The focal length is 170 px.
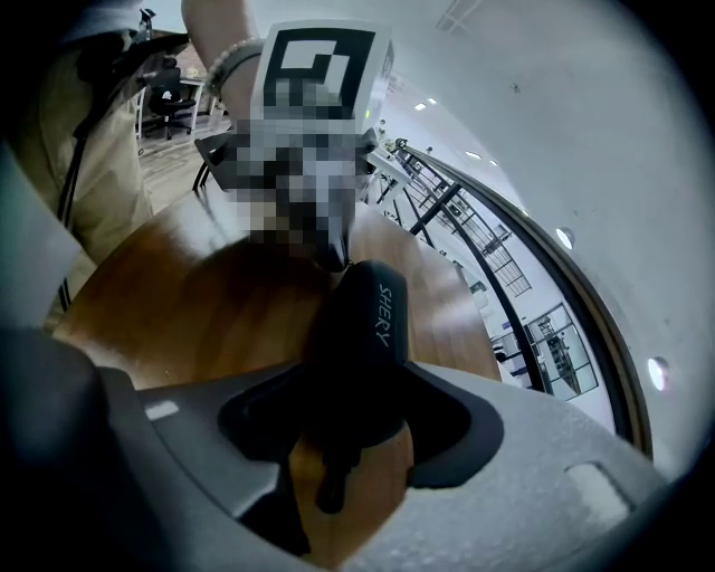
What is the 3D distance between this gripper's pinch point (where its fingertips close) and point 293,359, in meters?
0.04

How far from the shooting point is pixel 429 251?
41.4cm

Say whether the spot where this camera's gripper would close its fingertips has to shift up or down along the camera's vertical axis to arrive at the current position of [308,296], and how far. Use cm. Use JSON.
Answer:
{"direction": "up", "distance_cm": 3.6}

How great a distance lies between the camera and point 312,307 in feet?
0.50

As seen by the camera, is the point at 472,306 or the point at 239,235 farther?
the point at 472,306

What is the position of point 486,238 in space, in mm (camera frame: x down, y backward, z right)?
(-1041, -3683, 3322)

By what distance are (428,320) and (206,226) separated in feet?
0.99

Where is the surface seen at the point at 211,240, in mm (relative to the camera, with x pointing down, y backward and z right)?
(-37, -131, -141)

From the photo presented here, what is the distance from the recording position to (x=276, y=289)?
143 millimetres

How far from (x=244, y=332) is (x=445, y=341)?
252 millimetres

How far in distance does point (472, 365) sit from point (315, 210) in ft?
1.02

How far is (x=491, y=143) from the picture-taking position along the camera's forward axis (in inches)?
89.39

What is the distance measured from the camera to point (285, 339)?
12.2 cm

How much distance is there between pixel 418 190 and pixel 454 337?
427.8 cm

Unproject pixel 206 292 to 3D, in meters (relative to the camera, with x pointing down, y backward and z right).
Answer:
(0.011, -0.106, -0.119)

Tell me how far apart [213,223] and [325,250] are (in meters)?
0.13

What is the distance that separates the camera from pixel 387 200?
134.7 cm

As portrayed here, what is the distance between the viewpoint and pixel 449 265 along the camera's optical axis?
444 mm

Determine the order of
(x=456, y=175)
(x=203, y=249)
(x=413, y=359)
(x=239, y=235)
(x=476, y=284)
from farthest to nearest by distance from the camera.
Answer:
1. (x=476, y=284)
2. (x=456, y=175)
3. (x=413, y=359)
4. (x=239, y=235)
5. (x=203, y=249)

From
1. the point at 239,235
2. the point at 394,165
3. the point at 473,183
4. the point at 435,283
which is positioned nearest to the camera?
the point at 239,235

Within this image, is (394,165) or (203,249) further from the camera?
(394,165)

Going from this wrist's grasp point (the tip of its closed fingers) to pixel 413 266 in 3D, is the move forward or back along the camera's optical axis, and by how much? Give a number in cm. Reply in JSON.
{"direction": "forward", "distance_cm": 20.7}

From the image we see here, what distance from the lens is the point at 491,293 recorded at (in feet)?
14.53

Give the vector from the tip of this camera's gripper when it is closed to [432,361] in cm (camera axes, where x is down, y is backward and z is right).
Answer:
(5.1, -8.3, 10.1)

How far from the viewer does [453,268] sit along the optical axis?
17.51 inches

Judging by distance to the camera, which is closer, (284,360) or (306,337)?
(284,360)
